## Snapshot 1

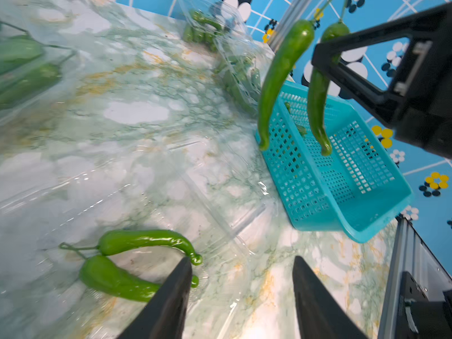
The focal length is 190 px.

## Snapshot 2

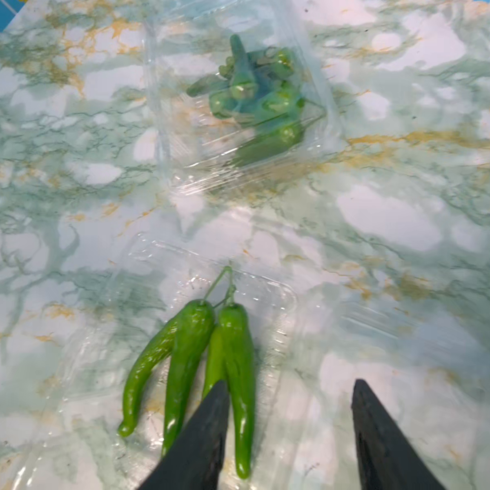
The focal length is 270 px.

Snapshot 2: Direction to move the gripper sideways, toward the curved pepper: left.
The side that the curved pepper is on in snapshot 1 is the left.
